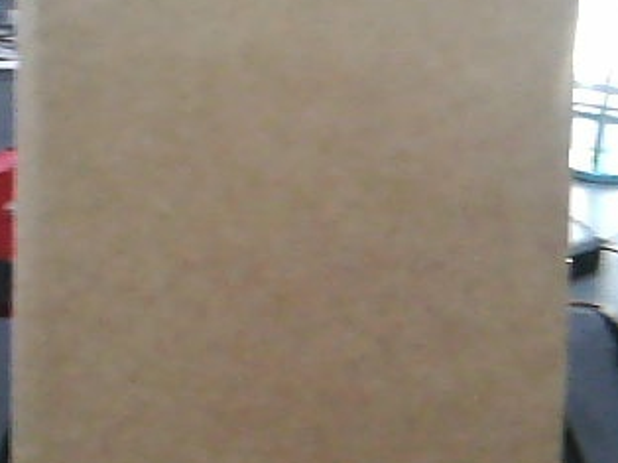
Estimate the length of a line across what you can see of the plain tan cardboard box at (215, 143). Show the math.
True span ≈ 4.6 cm
Opposite edges: (20, 143), (565, 143)
Span in pixels = 565 - 20 = 545 px
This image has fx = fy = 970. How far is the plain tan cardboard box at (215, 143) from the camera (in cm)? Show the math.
Depth = focal length * true span / span in pixels = 970 * 4.6 / 545 = 8.2 cm
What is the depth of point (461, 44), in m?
0.081
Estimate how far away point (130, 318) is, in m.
0.082
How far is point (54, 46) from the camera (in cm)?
8.0
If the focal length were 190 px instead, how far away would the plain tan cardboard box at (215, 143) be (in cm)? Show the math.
Depth = focal length * true span / span in pixels = 190 * 4.6 / 545 = 1.6 cm
